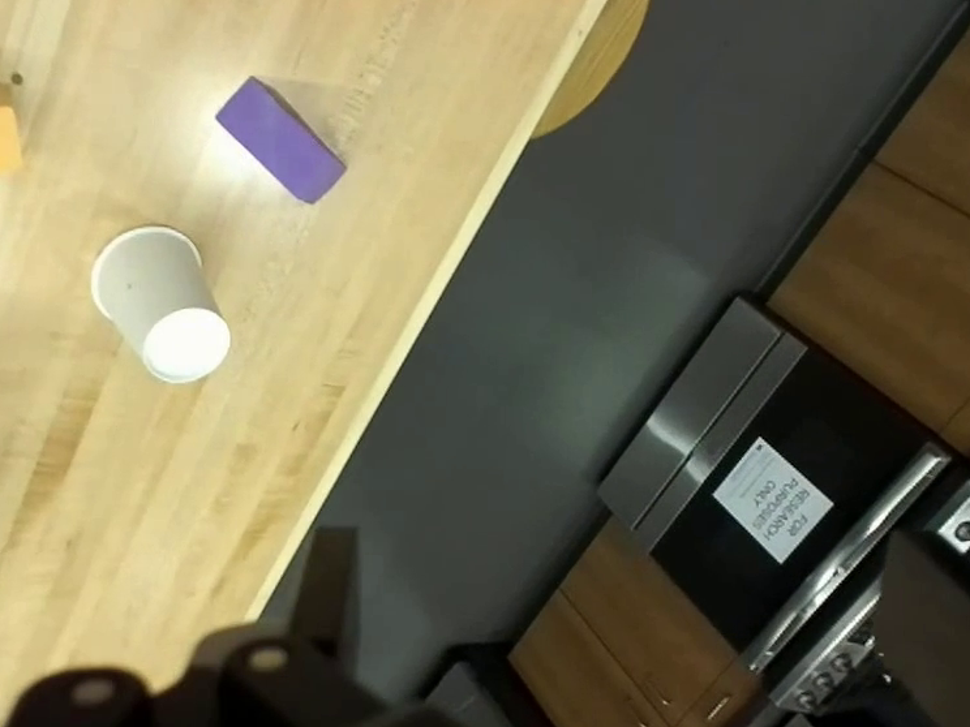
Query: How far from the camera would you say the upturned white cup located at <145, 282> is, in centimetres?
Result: 62.0 cm from the camera.
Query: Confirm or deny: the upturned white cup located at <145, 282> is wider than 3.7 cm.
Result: Yep
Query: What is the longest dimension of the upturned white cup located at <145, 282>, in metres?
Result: My estimate is 0.114 m.
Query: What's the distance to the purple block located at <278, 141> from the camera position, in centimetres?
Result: Its depth is about 63.2 cm.
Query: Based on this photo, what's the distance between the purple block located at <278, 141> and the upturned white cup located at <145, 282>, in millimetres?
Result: roughly 128 mm
